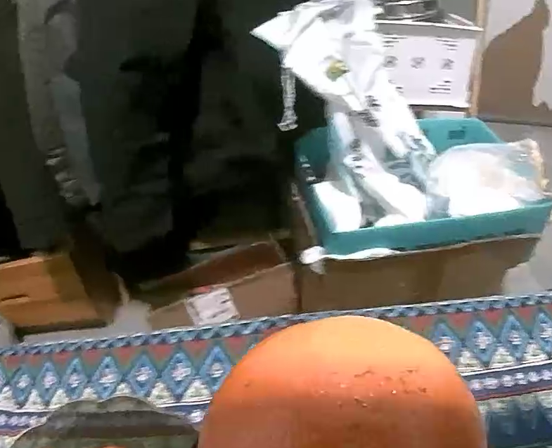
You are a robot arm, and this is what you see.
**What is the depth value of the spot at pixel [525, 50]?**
Depth: 1434 mm.

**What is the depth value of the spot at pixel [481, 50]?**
Depth: 686 mm.

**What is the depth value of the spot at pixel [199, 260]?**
Depth: 831 mm.

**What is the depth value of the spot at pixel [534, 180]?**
Depth: 527 mm.

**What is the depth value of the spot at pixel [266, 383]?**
Depth: 81 mm.

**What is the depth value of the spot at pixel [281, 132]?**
Depth: 624 mm.

